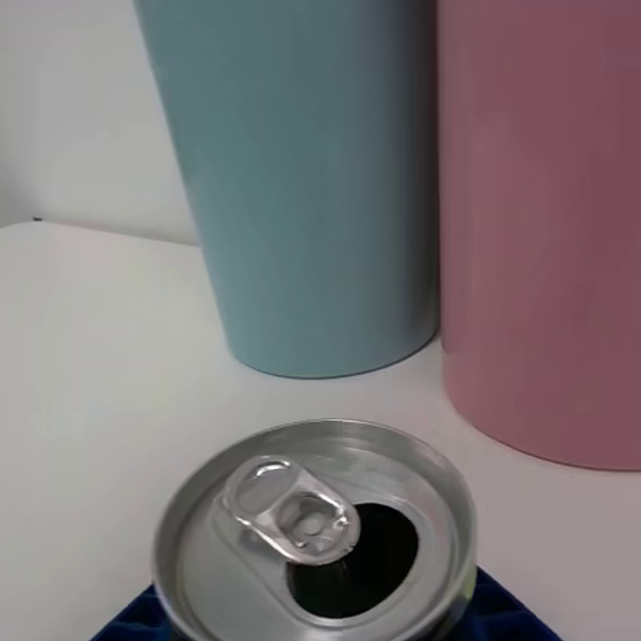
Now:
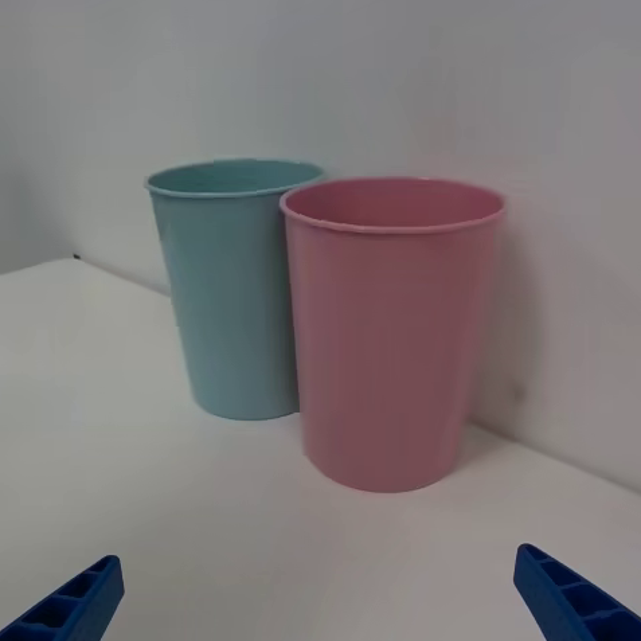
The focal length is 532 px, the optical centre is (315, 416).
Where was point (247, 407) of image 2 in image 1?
[336, 354]
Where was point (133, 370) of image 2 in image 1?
[129, 331]
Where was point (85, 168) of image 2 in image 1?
[28, 80]
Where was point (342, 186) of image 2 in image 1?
out of view
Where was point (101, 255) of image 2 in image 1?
[68, 209]
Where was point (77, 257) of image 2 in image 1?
[38, 219]
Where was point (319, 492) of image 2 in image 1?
[536, 488]
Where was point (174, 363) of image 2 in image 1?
[190, 314]
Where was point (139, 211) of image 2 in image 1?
[109, 122]
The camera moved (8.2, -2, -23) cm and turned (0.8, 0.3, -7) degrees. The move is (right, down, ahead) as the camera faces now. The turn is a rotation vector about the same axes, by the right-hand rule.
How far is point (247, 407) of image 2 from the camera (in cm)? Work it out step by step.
In image 1: (336, 354)
Lens distortion: small
Corrected for the turn = (336, 354) rotated by (-0.8, -0.3, 7) degrees = (340, 364)
Shift in x = 340 − 247 = 93 px
Pixels from centre = 340 − 315 = 25 px
Depth = (focal length × move right − pixels from centre × move ahead) ÷ shift = (532 × 8.2 − 25 × (-23)) ÷ 93 = (4362.4 − (-575)) ÷ 93 = 4937.4 ÷ 93 = 53.1 cm
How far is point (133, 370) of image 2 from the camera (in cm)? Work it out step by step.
In image 1: (129, 331)
Lens distortion: small
Corrected for the turn = (129, 331) rotated by (-0.8, -0.3, 7) degrees = (138, 316)
Shift in y = 316 − 370 = -54 px
Pixels from centre = 316 − 416 = -100 px
Depth = (focal length × move down − pixels from centre × move ahead) ÷ shift = (532 × (-2) − (-100) × (-23)) ÷ (-54) = (-1064 − 2300) ÷ (-54) = -3364 ÷ (-54) = 62.3 cm
